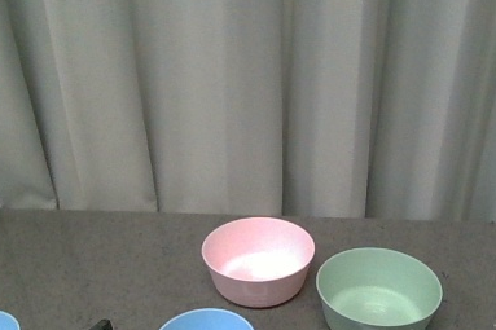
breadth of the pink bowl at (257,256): 113 mm.
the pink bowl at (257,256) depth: 609 mm.
